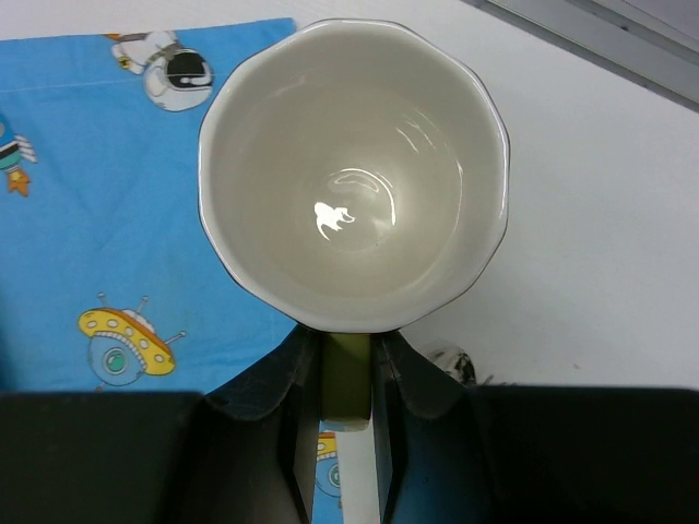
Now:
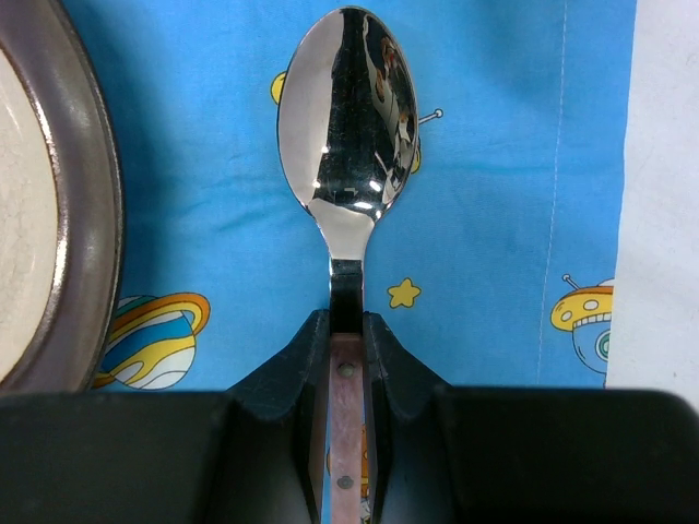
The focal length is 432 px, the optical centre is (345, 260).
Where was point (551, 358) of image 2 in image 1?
hidden
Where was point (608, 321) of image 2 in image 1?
[328, 461]
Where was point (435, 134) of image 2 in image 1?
[182, 345]
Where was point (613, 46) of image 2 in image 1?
hidden
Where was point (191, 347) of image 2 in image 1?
hidden
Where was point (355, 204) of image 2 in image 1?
hidden
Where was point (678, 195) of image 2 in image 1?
hidden
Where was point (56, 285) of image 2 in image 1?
out of view
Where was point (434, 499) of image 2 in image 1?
on the gripper
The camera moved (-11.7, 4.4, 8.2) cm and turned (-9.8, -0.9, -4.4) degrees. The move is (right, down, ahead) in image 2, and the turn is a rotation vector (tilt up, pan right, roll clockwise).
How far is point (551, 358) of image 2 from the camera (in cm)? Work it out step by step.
In image 1: hidden, so can't triangulate
Depth ≈ 17.1 cm
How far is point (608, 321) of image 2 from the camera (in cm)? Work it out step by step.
In image 1: (328, 461)
Lens distortion: small
With the camera's turn undone = (328, 461) rotated by (9.8, 0.9, 4.4) degrees = (324, 375)
Parallax in x = 324 − 608 = -284 px
Pixels from centre = 324 − 345 = -21 px
Depth = (focal length × move right − pixels from centre × move ahead) ÷ parallax = (432 × (-11.7) − (-21) × 8.2) ÷ (-284) = (-5054.4 − (-172.2)) ÷ (-284) = -4882.2 ÷ (-284) = 17.2 cm
